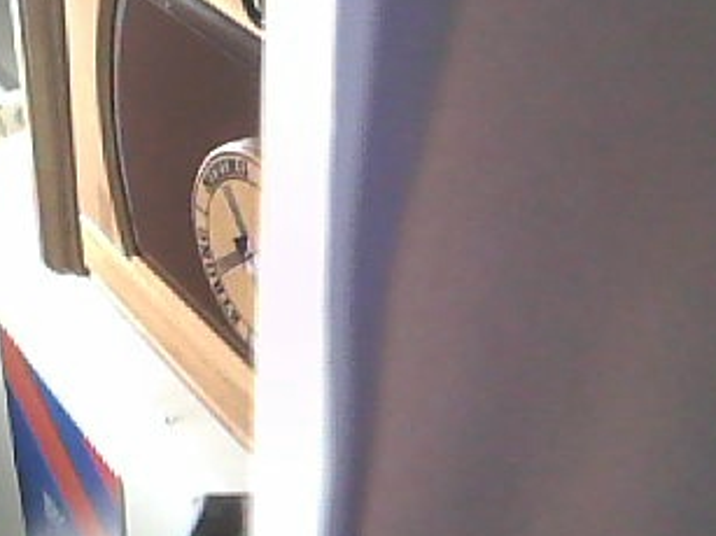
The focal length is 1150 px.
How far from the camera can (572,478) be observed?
283 millimetres

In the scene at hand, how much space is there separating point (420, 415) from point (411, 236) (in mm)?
61

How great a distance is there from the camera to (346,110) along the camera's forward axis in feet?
0.334

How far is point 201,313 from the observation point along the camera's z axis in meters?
0.955

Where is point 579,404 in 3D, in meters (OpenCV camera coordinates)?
(0.057, 0.035, 0.305)

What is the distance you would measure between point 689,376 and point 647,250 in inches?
1.44

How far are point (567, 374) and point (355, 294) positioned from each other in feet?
0.671

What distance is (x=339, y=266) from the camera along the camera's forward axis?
0.352 ft

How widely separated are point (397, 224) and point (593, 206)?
6.1cm

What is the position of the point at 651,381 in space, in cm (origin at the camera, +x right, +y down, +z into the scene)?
(7.9, 3.1, 32.1)

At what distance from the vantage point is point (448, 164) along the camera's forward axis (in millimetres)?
322

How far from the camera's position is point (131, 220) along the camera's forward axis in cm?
99.3

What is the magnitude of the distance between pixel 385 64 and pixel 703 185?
102mm

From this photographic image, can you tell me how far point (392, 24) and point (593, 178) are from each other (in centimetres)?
6.8

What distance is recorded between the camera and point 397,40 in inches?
10.33

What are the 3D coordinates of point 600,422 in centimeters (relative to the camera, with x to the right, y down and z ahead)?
(6.2, 4.0, 30.1)

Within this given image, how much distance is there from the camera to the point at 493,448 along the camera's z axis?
29.1 centimetres

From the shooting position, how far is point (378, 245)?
1.125ft
